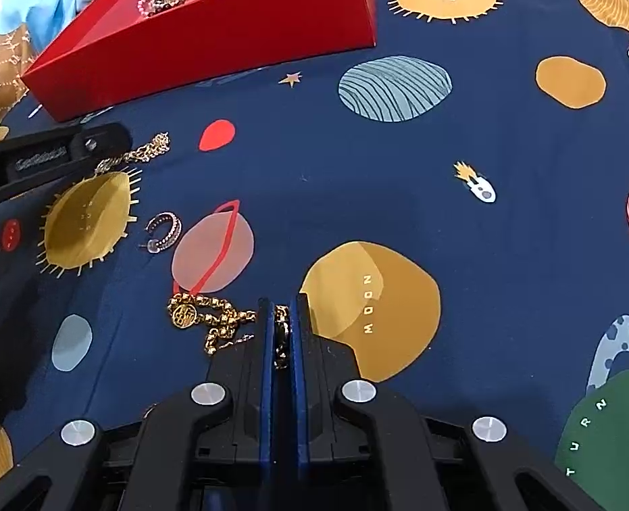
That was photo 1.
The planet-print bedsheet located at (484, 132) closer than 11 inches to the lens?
Yes
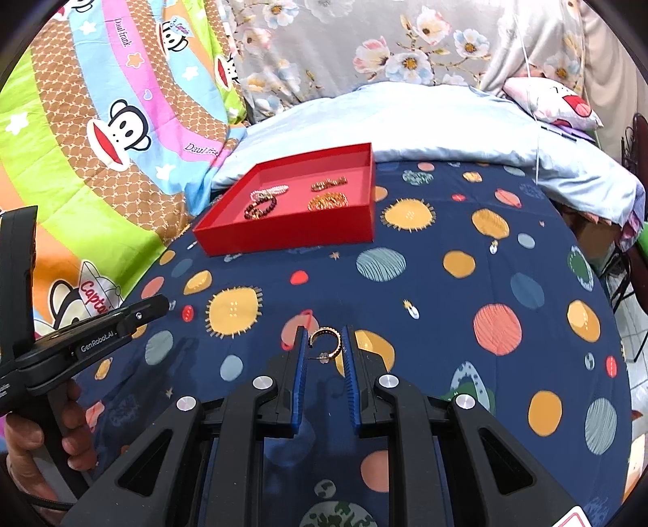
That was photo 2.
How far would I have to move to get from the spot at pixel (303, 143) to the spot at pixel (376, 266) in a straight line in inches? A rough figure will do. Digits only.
17
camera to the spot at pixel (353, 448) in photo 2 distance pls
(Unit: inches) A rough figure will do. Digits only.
5
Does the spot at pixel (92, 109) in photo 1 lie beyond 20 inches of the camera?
No
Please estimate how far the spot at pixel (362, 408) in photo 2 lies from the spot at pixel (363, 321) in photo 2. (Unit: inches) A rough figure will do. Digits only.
6
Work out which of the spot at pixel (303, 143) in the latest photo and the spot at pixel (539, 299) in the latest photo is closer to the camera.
spot at pixel (539, 299) in the latest photo
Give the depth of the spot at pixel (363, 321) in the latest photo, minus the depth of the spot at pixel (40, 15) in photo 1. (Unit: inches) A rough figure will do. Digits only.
-6
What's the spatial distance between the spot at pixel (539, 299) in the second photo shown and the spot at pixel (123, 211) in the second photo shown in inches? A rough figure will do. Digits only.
26
